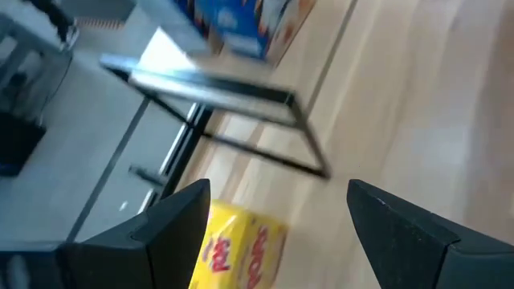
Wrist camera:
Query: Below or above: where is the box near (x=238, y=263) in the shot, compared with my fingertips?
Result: below
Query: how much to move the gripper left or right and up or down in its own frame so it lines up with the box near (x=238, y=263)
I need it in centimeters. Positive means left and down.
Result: [2.6, 9.3]
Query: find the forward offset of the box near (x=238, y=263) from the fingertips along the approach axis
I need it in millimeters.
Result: 56
